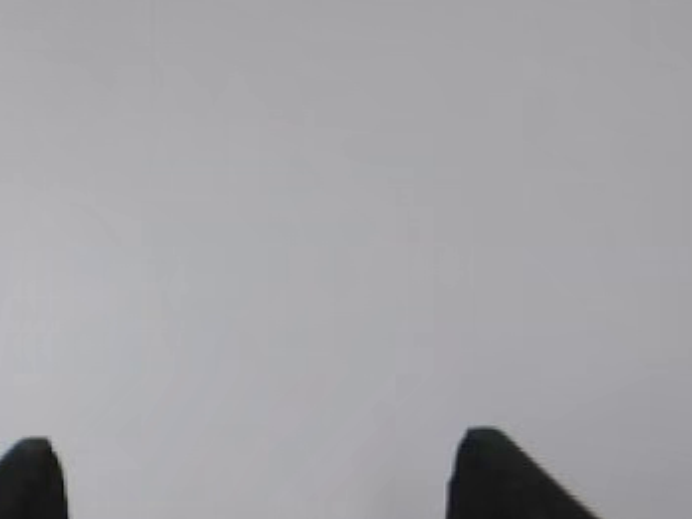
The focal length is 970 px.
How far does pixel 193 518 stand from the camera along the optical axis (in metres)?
0.300

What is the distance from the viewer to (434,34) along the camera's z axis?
1.239 ft

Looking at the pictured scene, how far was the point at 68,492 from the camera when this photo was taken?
300 millimetres

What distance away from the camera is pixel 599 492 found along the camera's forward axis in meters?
0.314

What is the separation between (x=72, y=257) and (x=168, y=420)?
2.65 inches

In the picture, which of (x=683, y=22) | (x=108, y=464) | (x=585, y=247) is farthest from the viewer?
(x=683, y=22)

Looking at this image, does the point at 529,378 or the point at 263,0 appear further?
the point at 263,0

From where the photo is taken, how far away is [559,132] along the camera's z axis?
365 mm

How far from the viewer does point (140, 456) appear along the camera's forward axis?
1.004 feet

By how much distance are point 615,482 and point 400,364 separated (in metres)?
0.077

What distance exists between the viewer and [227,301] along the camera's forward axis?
0.329m

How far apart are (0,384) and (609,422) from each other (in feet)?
0.652

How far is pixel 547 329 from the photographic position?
334 mm

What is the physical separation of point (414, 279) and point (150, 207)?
9.6cm

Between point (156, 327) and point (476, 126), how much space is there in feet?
0.451

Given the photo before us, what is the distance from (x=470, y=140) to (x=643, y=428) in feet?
0.383

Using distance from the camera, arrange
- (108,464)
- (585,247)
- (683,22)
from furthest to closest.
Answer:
(683,22)
(585,247)
(108,464)

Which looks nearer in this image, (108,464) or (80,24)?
(108,464)

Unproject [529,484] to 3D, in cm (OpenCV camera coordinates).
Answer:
(1.9, 2.4, 10.4)

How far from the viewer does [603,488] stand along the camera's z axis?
1.032 ft

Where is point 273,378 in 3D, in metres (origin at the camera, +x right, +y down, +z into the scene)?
(-0.024, 0.039, 0.320)

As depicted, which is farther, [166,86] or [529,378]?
[166,86]

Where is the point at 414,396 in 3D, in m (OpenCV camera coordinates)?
(0.022, 0.045, 0.321)
